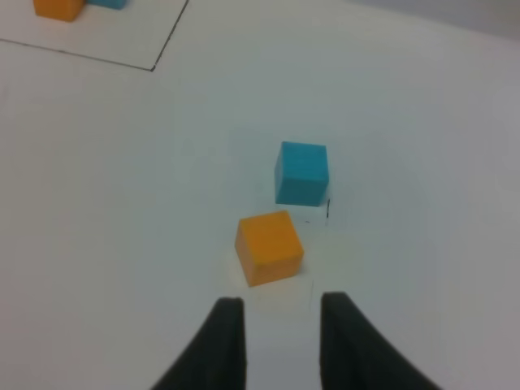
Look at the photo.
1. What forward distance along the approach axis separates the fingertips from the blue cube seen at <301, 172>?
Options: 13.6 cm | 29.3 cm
29.3 cm
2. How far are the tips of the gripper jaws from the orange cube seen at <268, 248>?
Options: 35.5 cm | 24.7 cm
24.7 cm
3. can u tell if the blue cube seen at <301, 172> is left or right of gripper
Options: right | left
right
